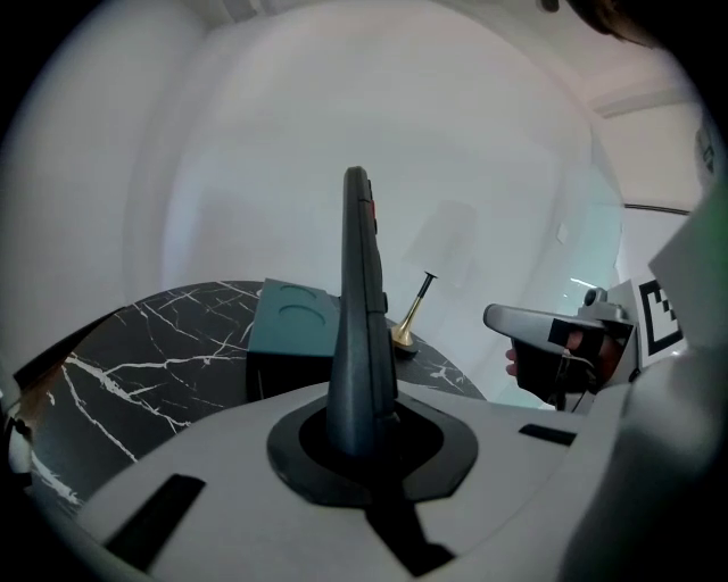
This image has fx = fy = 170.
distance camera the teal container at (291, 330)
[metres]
about 0.238 m
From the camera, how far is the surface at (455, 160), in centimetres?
about 48.1 cm
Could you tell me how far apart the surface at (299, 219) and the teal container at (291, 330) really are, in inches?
about 17.1 in
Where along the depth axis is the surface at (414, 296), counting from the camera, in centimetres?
about 62.7 cm
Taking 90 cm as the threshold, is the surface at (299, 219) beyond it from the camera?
no
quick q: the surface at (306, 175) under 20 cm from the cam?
no
